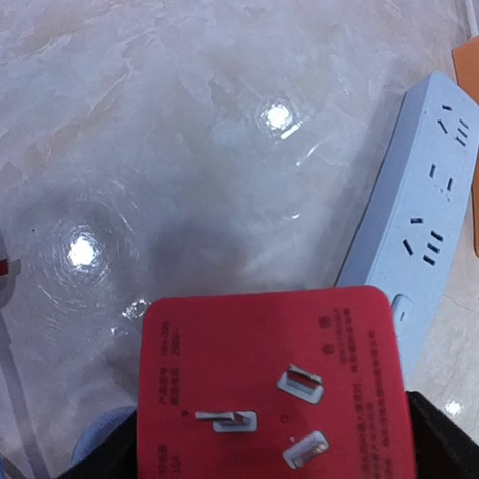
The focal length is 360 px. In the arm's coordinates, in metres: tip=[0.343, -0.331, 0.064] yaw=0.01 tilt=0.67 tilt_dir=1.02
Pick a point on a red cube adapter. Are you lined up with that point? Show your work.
Red cube adapter: pixel (265, 385)
Where the gripper would land if lowered straight down: (284, 413)
Error right in the picture: about -0.013 m
Error up in the picture: about 0.018 m
Picture right, in the arm's axes = (cos(yaw), sin(yaw)) = (cos(0.01), sin(0.01)) = (1.000, 0.010)
Picture up, in the arm's axes = (-sin(yaw), cos(yaw)) = (-0.010, 1.000)
Move = error right * picture right + error up * picture up = -0.013 * (1.000, 0.010) + 0.018 * (-0.010, 1.000) = (-0.013, 0.018) m
Goal = tip + move = (0.343, -0.331) + (-0.013, 0.018) = (0.330, -0.313) m
Distance to move = sqrt((-0.013)^2 + 0.018^2) = 0.022 m
Lined up (within 0.02 m)? 0.022 >= 0.02, so no
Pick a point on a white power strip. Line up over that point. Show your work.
White power strip: pixel (403, 246)
Where the gripper would land if lowered straight down: (284, 413)
Error right in the picture: about 0.069 m
Error up in the picture: about 0.050 m
Picture right, in the arm's axes = (cos(yaw), sin(yaw)) = (cos(0.01), sin(0.01)) = (1.000, 0.010)
Picture up, in the arm's axes = (-sin(yaw), cos(yaw)) = (-0.010, 1.000)
Move = error right * picture right + error up * picture up = 0.069 * (1.000, 0.010) + 0.050 * (-0.010, 1.000) = (0.069, 0.051) m
Goal = tip + move = (0.343, -0.331) + (0.069, 0.051) = (0.412, -0.280) m
Distance to move = sqrt(0.069^2 + 0.051^2) = 0.086 m
Lined up to begin with (within 0.02 m)? 0.086 >= 0.02, so no
